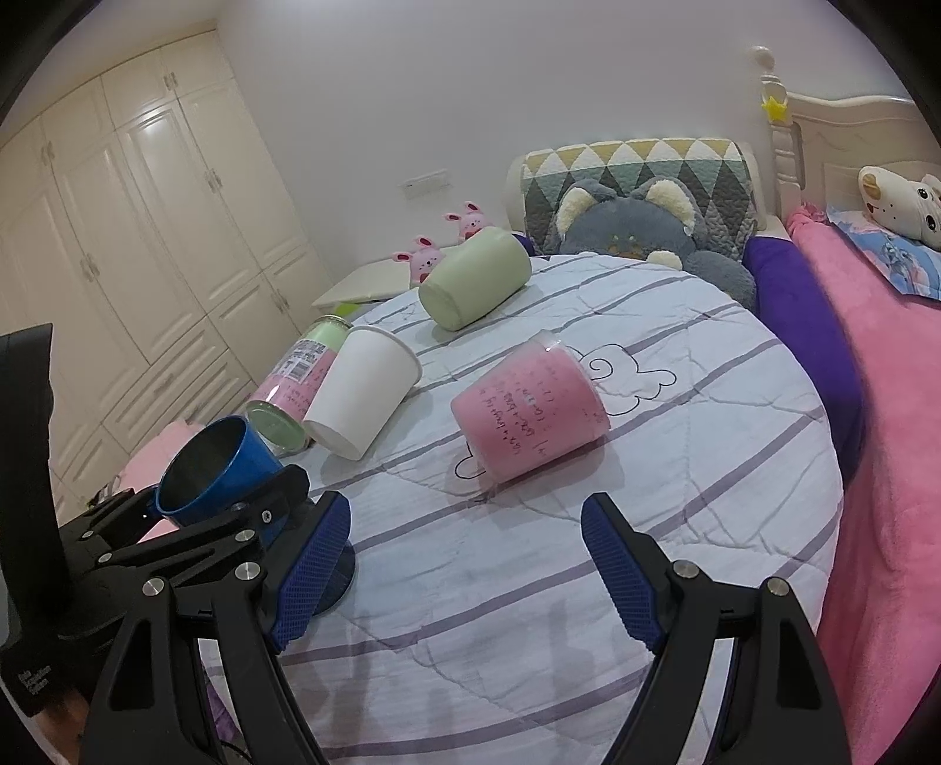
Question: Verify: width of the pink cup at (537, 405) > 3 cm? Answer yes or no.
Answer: Yes.

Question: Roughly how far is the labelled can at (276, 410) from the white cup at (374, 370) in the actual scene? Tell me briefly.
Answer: Close to 9.3 cm.

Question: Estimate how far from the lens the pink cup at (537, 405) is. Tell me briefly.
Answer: 17.4 cm or so.

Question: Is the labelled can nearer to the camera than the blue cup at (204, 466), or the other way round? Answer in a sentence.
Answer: The blue cup is nearer.

